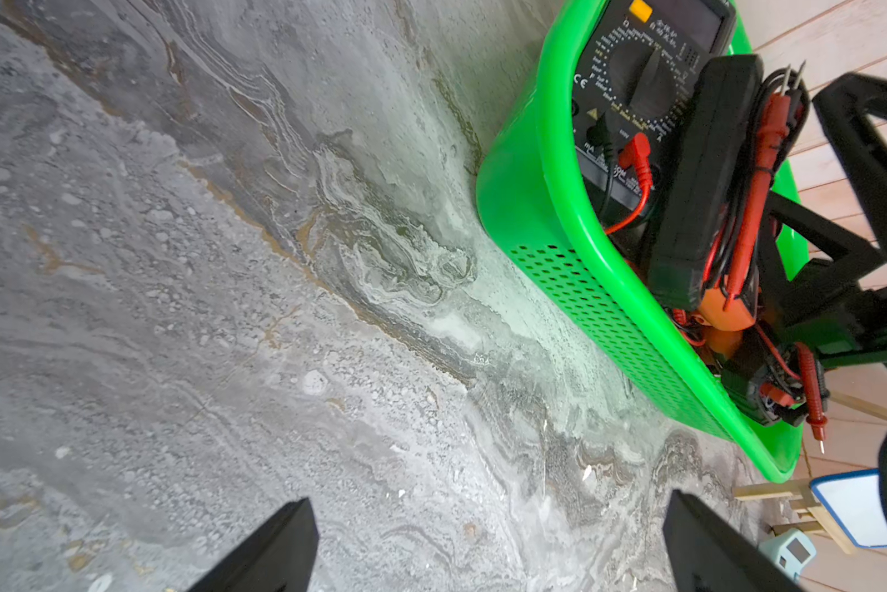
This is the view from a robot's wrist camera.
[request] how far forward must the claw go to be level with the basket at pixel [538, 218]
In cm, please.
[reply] 12 cm or so.
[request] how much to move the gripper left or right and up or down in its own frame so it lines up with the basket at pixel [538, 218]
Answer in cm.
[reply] Move 2 cm right and 4 cm up.
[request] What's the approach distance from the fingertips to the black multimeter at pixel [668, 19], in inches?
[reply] About 8 in.
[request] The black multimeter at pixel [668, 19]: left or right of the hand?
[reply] From what I can see, right.
